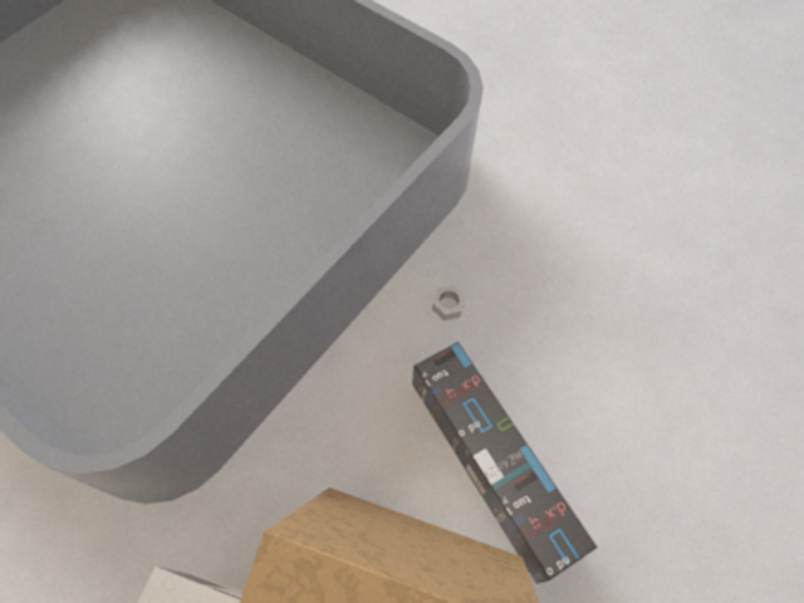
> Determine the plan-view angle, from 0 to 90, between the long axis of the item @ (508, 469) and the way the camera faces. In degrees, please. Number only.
31
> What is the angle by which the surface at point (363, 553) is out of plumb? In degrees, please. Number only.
19
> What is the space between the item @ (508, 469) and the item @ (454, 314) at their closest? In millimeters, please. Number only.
19
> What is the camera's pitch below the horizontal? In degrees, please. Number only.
63
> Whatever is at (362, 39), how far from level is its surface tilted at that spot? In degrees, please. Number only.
90
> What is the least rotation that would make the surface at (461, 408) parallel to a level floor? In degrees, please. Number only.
0
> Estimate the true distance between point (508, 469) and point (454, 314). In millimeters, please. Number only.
74
